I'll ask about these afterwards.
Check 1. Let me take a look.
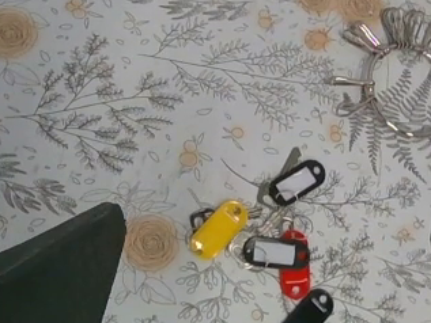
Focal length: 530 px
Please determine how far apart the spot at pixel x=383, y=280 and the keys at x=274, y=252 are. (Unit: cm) 9 cm
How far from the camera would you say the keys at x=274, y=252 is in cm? 37 cm
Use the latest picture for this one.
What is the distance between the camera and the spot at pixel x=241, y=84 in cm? 41 cm
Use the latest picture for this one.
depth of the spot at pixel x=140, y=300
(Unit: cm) 36 cm
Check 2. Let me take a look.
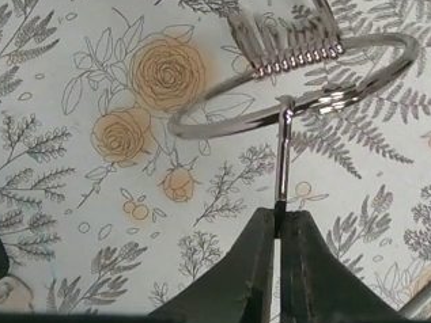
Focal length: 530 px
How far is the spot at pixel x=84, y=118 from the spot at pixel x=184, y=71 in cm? 6 cm
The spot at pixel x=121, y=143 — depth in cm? 28 cm
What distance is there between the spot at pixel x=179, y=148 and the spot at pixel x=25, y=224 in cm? 10 cm
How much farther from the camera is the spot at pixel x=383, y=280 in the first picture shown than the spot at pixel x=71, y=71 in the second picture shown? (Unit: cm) 11 cm
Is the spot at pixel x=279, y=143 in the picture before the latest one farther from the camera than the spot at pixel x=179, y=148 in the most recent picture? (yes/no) yes
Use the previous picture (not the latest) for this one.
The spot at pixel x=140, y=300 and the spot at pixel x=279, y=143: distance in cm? 15 cm
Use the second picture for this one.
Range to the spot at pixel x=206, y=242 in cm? 29 cm
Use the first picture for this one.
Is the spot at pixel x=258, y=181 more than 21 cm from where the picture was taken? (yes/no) yes
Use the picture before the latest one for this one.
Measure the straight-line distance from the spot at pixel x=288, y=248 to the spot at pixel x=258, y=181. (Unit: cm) 5 cm
